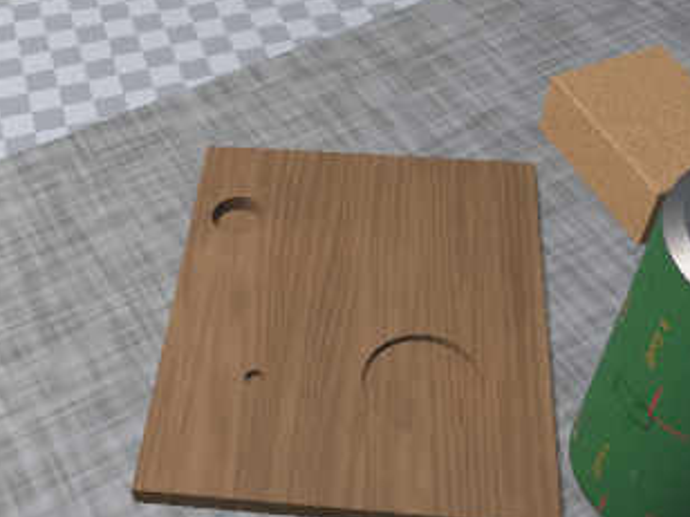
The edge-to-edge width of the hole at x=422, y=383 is 44 millimetres.
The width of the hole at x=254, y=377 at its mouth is 7 millimetres.
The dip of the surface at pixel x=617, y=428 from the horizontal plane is 90°.
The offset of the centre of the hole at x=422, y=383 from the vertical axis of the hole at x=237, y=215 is 109 millimetres.
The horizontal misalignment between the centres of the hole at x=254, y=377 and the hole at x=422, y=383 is 61 millimetres.
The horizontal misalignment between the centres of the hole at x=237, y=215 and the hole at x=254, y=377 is 82 millimetres.
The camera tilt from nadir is 41°.
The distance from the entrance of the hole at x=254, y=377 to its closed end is 4 millimetres.
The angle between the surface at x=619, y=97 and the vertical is 90°.
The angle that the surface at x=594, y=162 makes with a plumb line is 0°.
